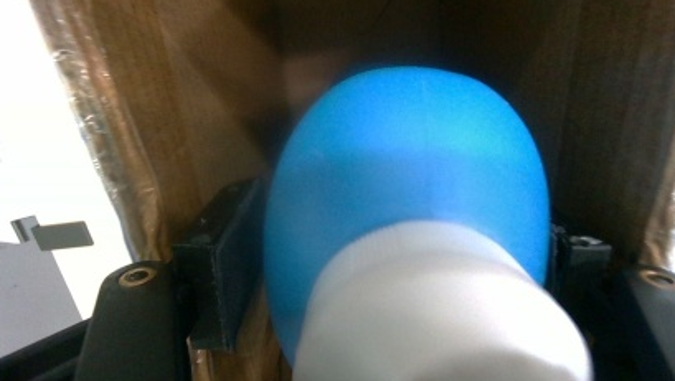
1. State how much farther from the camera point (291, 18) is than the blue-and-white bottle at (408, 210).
Around 5.2 in.
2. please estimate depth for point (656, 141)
Around 2.6 in.
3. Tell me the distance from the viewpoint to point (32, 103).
Around 9.5 in.
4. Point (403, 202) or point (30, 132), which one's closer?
Point (403, 202).
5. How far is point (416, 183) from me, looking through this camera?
Around 2.7 in.
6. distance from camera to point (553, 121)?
Around 3.3 in.
